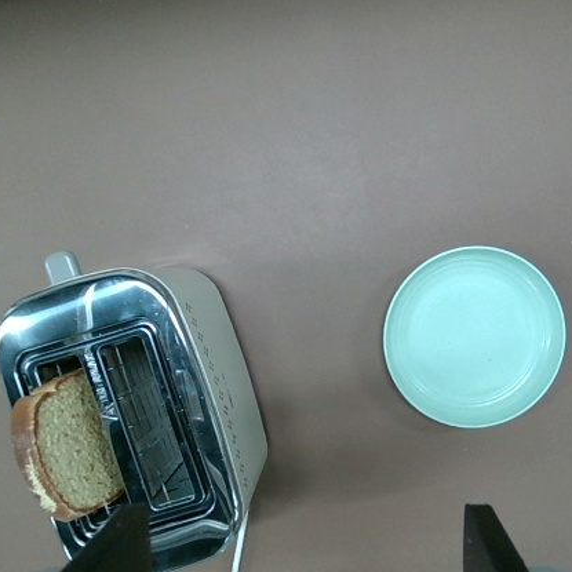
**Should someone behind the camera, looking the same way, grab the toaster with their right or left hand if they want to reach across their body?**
right

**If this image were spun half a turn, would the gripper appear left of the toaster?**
yes

